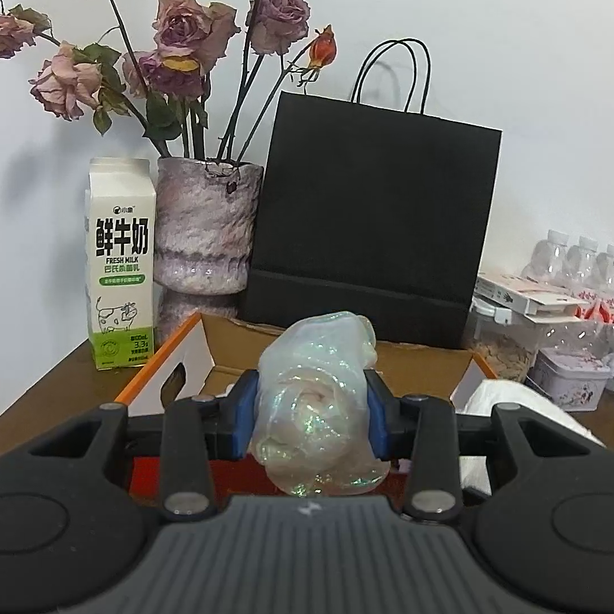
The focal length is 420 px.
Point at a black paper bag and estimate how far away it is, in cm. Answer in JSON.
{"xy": [374, 211], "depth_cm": 45.1}
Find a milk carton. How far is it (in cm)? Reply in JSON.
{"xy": [120, 201], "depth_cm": 40.0}
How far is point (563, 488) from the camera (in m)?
0.056
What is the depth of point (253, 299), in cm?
47.3
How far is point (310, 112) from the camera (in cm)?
43.4
